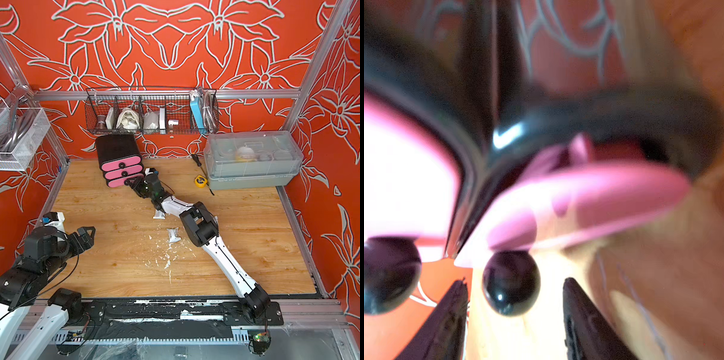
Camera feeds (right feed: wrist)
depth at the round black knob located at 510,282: 8 centimeters.
